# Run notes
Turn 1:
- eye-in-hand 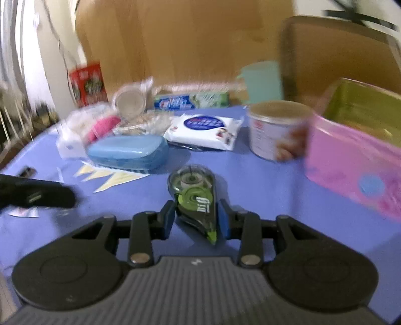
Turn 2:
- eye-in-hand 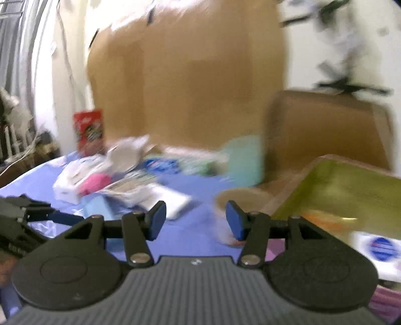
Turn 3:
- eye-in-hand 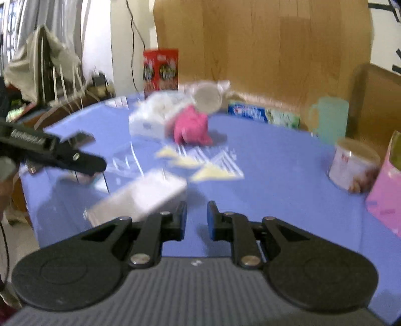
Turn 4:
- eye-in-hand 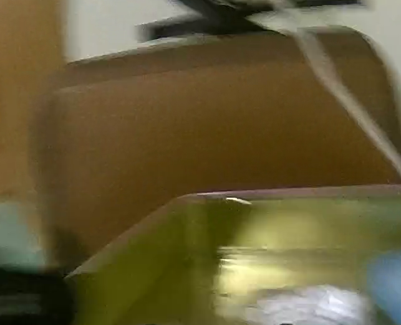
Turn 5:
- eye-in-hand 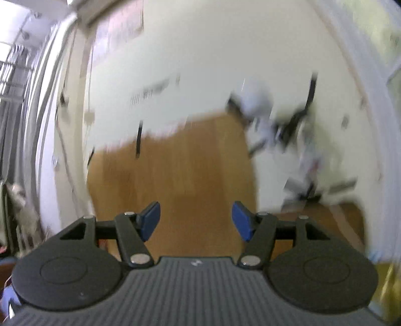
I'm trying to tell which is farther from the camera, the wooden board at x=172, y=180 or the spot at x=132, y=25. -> The spot at x=132, y=25 is further.
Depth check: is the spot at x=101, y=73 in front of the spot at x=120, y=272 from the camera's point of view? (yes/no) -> No
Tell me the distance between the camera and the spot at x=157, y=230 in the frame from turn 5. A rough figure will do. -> 65 centimeters from the camera.
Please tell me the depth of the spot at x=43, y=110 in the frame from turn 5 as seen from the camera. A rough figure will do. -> That's 87 centimeters.
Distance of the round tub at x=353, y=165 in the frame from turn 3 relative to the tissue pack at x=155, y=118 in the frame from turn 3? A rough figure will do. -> 32 centimeters
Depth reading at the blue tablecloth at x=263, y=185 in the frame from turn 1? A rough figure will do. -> Estimated at 18 centimeters.
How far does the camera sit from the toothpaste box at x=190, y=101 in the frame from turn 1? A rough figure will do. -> Around 44 centimeters.
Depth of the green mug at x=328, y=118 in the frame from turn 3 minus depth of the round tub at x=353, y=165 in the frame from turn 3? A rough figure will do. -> Approximately 15 centimeters.
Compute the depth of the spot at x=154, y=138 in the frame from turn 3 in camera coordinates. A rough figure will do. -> Depth: 34 centimeters.
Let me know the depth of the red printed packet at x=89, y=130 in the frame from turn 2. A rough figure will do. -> Approximately 53 centimeters.
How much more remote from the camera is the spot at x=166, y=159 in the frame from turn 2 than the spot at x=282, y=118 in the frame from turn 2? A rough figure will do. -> Around 12 centimeters deeper.
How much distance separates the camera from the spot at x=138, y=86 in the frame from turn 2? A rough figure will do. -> That's 58 centimeters.
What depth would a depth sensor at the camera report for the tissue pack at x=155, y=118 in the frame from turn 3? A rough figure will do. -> Around 32 centimeters.
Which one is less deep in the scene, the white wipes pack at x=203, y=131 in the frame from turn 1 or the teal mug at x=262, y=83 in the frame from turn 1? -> The white wipes pack.
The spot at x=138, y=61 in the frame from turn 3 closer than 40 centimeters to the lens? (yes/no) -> No
